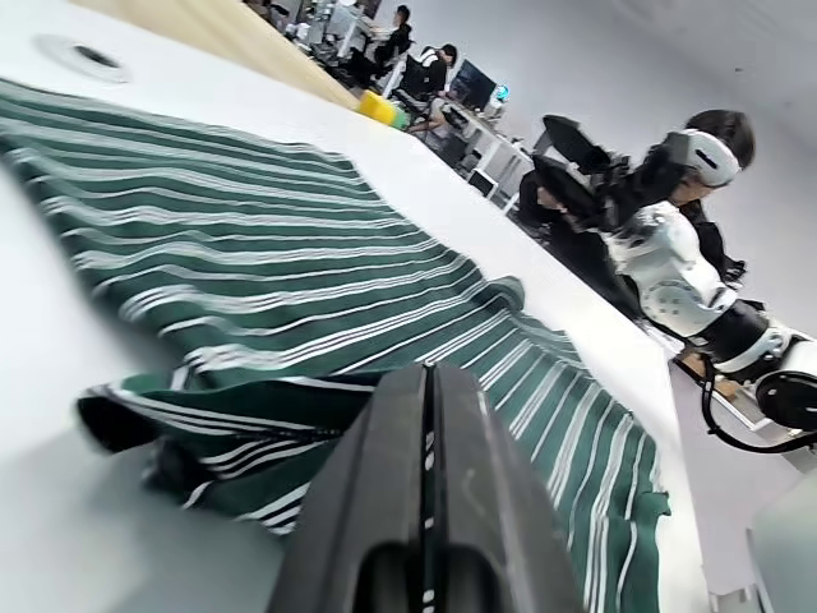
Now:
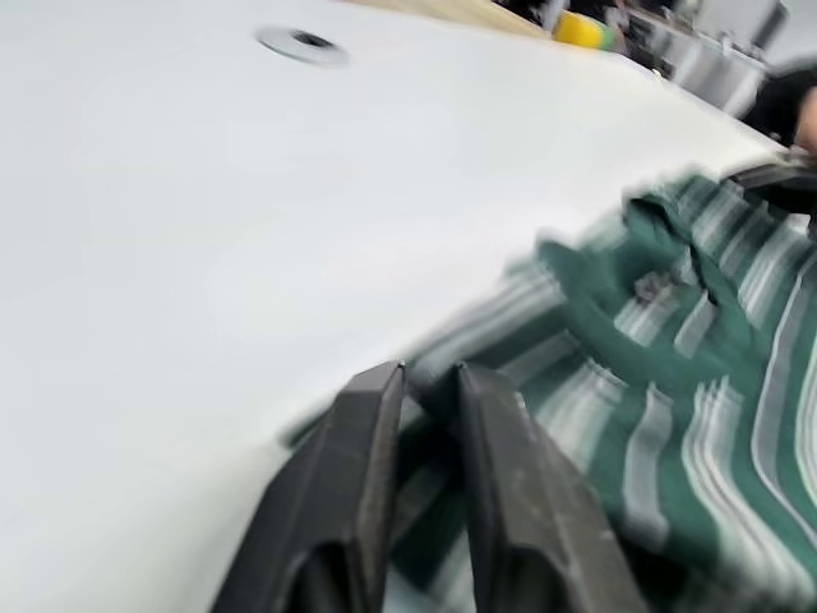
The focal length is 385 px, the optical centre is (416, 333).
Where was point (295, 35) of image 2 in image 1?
[78, 48]
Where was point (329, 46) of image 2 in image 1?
[114, 65]
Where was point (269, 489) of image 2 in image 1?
on the gripper
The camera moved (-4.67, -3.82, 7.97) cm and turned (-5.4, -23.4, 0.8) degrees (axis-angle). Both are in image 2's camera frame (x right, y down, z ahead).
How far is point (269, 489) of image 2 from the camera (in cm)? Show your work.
Same point in image 1: it moves with the camera, so can't triangulate
Depth ≈ 6.2 cm
